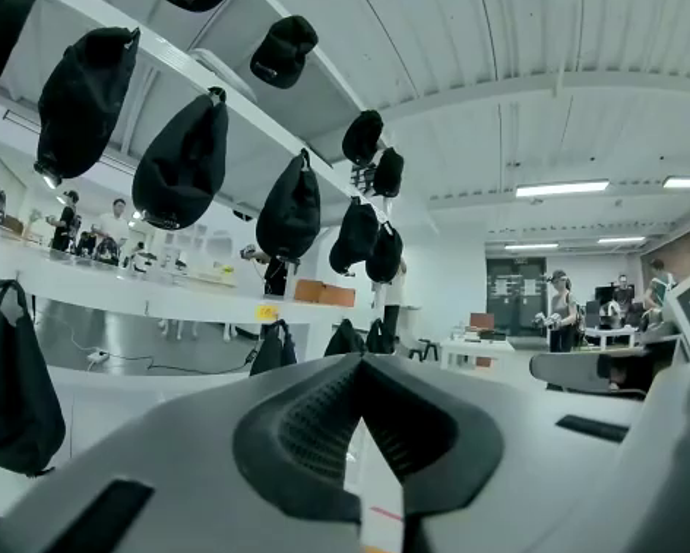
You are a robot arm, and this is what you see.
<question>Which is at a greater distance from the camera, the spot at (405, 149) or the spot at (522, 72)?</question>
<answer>That's the spot at (405, 149).</answer>
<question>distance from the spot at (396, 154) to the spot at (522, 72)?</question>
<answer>~1.620 meters</answer>
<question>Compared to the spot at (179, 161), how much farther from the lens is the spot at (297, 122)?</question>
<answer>Roughly 0.648 meters farther from the camera.</answer>
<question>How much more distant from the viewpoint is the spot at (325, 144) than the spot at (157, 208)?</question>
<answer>By about 0.786 meters.</answer>
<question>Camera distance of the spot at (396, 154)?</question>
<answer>0.927 meters or so.</answer>
